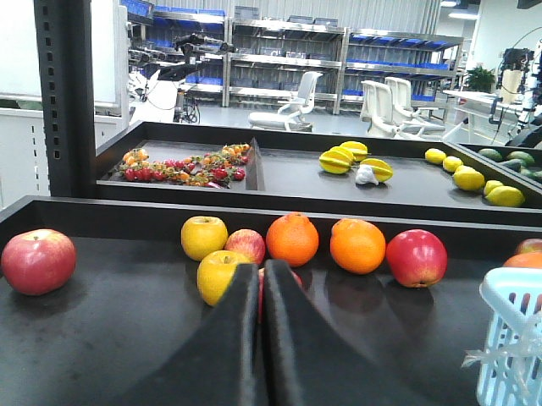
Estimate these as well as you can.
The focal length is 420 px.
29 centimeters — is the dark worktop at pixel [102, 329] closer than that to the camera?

No

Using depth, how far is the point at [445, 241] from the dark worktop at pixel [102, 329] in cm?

About 61.4 centimeters

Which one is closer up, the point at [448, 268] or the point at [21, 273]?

The point at [21, 273]

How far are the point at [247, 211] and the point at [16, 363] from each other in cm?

About 42.5 centimeters

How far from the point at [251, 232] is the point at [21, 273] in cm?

About 33.5 centimeters

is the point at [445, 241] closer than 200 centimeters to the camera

Yes

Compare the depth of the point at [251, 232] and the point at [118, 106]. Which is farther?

The point at [118, 106]

